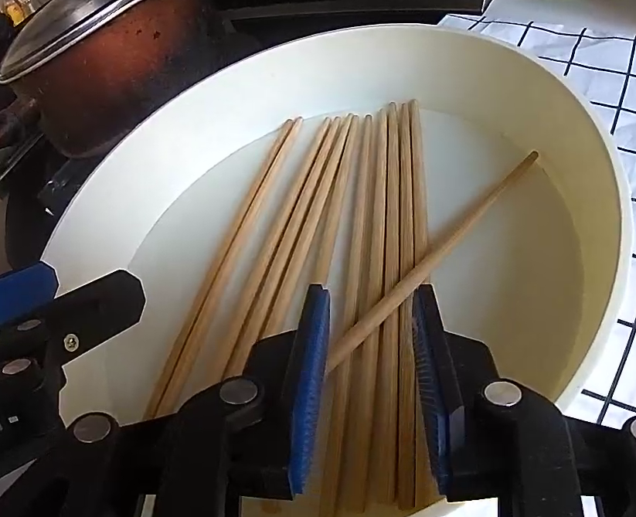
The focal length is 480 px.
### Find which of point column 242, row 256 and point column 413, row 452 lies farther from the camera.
Point column 242, row 256

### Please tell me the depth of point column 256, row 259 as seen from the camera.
Around 255 millimetres

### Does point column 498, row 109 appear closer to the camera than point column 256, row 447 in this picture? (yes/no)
No

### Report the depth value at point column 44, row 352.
Around 112 millimetres

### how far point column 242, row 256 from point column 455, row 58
Around 165 millimetres

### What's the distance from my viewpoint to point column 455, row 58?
Around 244 millimetres

